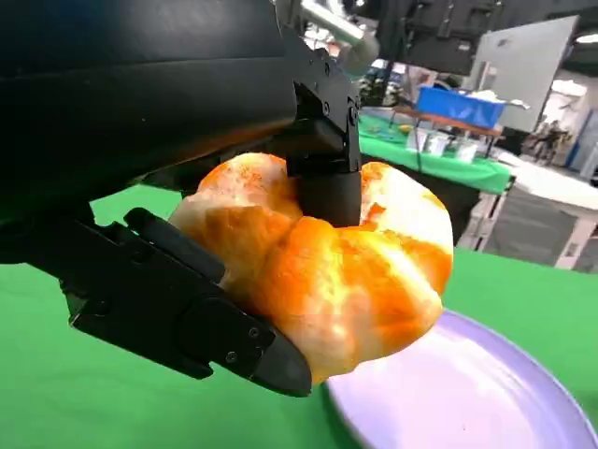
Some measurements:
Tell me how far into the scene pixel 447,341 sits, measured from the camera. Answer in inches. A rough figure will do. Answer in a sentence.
Pixel 447,341 lies at roughly 13 in from the camera.

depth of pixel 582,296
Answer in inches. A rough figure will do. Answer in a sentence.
Pixel 582,296 has a depth from the camera of 21 in.

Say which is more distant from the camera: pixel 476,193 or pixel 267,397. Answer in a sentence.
Of pixel 476,193 and pixel 267,397, the camera is farther from pixel 476,193.

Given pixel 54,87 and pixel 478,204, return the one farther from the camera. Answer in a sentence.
Of pixel 54,87 and pixel 478,204, the more remote from the camera is pixel 478,204.

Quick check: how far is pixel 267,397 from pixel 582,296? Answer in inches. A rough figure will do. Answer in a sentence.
In the real scene, pixel 267,397 and pixel 582,296 are separated by 20 in, point to point.

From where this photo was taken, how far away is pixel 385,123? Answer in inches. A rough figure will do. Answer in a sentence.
Judging by eye, pixel 385,123 is 55 in from the camera.

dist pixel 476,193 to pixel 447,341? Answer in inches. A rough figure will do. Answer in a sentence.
From pixel 476,193 to pixel 447,341 it is 32 in.

